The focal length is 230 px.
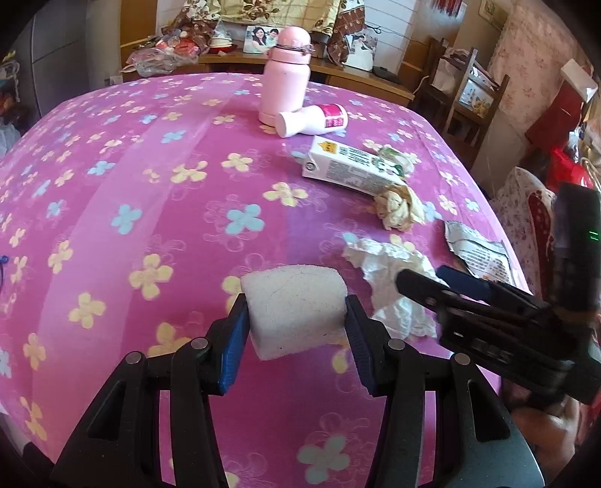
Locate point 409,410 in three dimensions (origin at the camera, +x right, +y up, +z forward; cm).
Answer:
(3.1, -4.5, 4.6)

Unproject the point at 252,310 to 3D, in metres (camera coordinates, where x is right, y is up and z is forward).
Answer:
(-0.022, -0.031, 0.106)

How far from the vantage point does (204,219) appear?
0.205 meters

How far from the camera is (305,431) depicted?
11.8 centimetres

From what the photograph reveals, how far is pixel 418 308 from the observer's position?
0.170 metres

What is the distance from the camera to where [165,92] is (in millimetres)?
403

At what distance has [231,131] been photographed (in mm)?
308

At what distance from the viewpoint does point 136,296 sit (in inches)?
5.87

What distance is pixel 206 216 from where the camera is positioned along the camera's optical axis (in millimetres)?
207

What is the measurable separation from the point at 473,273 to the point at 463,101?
1.401 metres

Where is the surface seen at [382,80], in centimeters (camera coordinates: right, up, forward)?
(54.2, 105.6, 112.7)

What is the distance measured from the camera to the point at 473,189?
0.368 meters

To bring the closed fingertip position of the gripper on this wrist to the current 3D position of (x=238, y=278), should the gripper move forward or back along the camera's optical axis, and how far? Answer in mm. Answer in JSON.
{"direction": "forward", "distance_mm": 47}

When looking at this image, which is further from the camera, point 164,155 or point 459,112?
point 459,112

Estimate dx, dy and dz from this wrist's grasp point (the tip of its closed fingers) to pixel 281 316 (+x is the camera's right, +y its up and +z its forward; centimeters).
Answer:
(-0.7, 0.2, -2.6)

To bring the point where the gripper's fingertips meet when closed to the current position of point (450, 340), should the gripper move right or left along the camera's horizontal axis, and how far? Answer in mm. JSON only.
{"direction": "right", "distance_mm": 77}

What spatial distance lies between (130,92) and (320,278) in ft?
2.338

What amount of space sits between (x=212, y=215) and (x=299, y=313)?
14.5cm

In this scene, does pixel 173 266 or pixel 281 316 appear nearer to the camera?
pixel 281 316

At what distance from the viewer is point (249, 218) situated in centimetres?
21.4

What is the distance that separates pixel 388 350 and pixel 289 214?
173 millimetres

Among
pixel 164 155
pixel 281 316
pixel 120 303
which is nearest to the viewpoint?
pixel 281 316

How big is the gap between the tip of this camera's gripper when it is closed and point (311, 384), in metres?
0.062

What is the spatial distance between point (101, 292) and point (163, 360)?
0.449 feet

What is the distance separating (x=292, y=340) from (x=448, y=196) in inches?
13.84

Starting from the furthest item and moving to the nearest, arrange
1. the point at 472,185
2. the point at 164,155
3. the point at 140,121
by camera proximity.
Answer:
the point at 472,185, the point at 140,121, the point at 164,155

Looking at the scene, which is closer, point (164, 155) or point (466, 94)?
point (164, 155)
